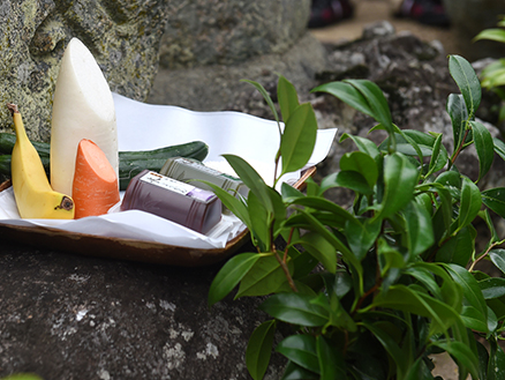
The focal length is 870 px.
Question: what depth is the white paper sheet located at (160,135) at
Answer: 37.5 inches

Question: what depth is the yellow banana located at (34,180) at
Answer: 31.5 inches

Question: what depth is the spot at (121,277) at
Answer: 29.6 inches

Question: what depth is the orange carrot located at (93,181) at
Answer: 31.2 inches

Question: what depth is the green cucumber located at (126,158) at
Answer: 35.0 inches

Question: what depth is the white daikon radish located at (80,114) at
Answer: 32.2 inches

